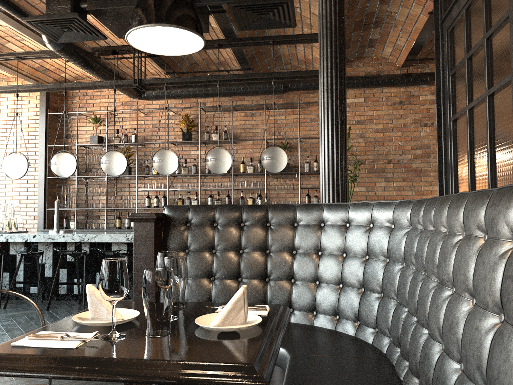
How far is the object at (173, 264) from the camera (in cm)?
165.7
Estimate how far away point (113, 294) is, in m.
1.356
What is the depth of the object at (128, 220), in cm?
791.2
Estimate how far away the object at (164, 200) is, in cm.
780.6
